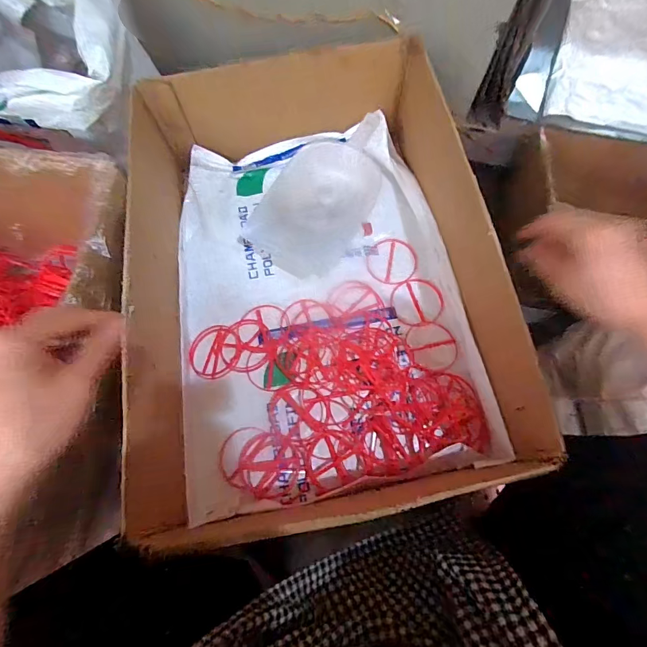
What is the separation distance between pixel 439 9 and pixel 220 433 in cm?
74.0

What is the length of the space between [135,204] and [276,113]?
283 mm

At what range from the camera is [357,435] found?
0.567 m

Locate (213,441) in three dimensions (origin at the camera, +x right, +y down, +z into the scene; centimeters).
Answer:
(-15.4, 16.6, 54.9)

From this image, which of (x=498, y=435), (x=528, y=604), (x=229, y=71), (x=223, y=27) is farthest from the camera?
(x=223, y=27)

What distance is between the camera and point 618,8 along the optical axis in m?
0.591

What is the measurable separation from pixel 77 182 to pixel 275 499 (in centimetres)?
47.2

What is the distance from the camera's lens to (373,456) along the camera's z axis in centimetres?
55.6

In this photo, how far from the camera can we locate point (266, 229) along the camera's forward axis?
645 millimetres

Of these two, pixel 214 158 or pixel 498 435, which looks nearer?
pixel 498 435

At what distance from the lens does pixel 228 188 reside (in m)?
0.649

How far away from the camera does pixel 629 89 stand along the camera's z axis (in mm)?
639

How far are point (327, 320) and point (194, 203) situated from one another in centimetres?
28.5

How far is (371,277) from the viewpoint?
0.646m

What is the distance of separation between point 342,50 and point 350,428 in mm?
556

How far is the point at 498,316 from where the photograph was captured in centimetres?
48.8

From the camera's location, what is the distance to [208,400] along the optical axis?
557mm

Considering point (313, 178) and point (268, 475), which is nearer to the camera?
point (268, 475)

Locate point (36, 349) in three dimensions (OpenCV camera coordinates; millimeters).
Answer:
(-164, 15, 224)

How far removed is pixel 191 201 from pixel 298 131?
0.700ft

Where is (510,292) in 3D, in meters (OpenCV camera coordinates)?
(0.223, -0.037, 0.468)

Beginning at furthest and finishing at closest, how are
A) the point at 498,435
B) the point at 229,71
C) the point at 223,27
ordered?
the point at 223,27 → the point at 229,71 → the point at 498,435

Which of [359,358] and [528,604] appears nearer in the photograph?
[528,604]
